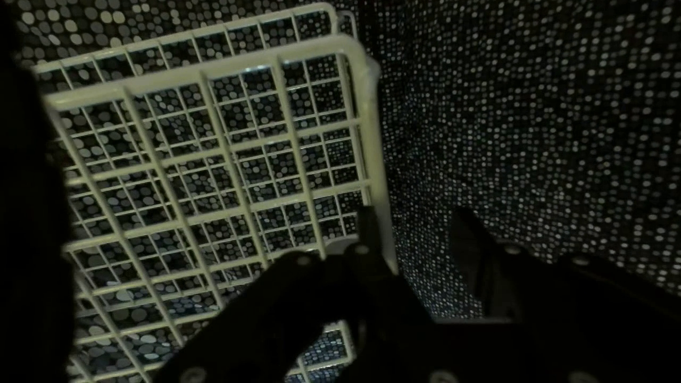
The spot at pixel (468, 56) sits 38.0 centimetres from the camera.
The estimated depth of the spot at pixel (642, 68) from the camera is 27.9 centimetres.
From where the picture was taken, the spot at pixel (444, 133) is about 43.7 centimetres away.
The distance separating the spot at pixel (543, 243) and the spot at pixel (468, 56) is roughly 20.0 centimetres.
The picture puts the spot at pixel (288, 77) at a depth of 47.8 centimetres.
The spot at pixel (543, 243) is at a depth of 39.2 centimetres.
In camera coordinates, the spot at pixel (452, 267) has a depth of 50.8 centimetres.
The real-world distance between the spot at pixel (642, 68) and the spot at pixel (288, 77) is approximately 34.8 centimetres.
